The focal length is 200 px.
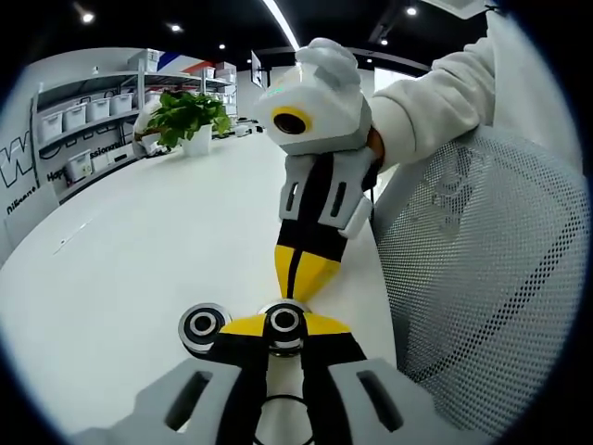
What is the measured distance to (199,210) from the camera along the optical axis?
0.30 m

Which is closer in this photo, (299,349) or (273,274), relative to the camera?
(299,349)

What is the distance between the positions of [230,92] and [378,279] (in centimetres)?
473.9

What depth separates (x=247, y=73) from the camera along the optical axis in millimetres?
4122

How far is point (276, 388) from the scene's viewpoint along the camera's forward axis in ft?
0.31

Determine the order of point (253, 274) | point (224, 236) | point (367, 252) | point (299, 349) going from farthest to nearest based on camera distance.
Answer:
1. point (224, 236)
2. point (367, 252)
3. point (253, 274)
4. point (299, 349)

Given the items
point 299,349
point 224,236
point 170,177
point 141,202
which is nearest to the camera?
point 299,349

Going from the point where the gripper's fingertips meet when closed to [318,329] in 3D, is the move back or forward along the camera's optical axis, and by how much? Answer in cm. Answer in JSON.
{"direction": "back", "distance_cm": 2.6}

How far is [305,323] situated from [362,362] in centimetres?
5.2

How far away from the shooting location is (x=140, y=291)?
5.94 inches

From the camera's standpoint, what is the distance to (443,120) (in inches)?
6.31

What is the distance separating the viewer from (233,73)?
329.2 centimetres

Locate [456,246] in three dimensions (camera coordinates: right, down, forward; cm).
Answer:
(16.2, 2.0, 14.2)

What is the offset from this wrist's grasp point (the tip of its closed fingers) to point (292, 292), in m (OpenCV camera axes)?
(-0.004, -0.006, 0.032)

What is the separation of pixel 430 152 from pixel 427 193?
53 mm

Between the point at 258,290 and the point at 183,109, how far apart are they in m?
0.74

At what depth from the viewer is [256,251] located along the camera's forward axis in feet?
0.70

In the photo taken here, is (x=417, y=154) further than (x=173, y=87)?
No

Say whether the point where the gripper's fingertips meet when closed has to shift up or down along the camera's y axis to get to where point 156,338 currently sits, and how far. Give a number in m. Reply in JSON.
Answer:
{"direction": "down", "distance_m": 0.035}

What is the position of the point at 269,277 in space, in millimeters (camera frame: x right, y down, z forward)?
(-22, 50, 182)

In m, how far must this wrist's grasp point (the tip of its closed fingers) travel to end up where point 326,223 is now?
0.07

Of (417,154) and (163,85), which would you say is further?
(163,85)

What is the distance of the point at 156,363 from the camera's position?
0.09 m

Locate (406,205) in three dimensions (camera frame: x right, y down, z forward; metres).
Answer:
(0.158, -0.029, 0.239)

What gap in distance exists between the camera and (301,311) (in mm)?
129

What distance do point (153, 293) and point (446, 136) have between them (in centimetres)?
38.2

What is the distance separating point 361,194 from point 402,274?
133mm
